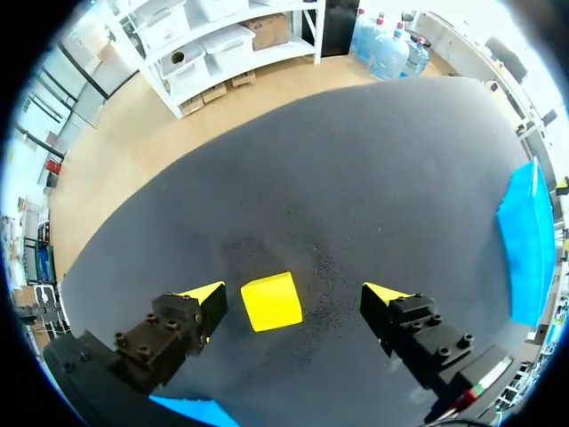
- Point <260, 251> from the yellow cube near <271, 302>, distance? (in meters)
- 0.042 m.
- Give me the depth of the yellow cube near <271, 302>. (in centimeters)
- 10.0 cm.
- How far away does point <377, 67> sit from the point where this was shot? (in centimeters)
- 97.6 cm.
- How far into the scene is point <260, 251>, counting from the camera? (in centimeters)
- 13.3 cm.
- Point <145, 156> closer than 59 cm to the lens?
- No.
